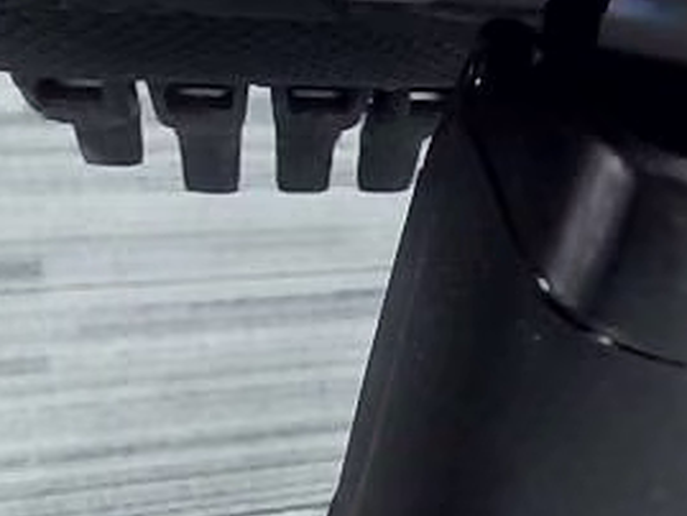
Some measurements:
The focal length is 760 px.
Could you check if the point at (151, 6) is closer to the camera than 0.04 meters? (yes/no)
No.
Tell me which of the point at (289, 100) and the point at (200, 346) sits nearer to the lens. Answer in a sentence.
Of the point at (200, 346) and the point at (289, 100), the one nearer the lens is the point at (289, 100).
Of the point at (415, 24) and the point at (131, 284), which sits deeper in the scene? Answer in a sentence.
Comparing the point at (131, 284) and the point at (415, 24), the more distant object is the point at (131, 284).
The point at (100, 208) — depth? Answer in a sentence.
The camera is separated from the point at (100, 208) by 0.594 meters.
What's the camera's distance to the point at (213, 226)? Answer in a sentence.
Seen from the camera, the point at (213, 226) lies at a depth of 0.611 meters.
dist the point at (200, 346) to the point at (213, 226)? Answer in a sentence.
The straight-line distance between the point at (200, 346) and the point at (213, 226) is 0.097 meters.
